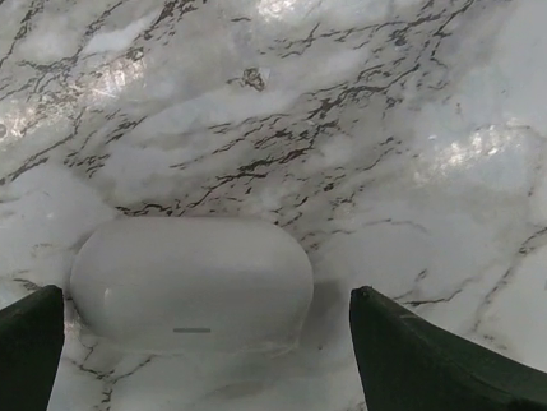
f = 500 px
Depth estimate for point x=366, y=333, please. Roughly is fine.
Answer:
Depth: 13 centimeters.
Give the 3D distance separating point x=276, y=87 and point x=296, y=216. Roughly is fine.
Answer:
Close to 4 centimeters.
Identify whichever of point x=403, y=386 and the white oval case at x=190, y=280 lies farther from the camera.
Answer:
The white oval case at x=190, y=280, it's more distant.
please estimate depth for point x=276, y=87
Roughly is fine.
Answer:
Maybe 14 centimeters.
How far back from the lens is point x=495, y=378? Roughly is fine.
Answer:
Looks like 8 centimeters.
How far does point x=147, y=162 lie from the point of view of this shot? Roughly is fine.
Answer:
It's 14 centimeters away.
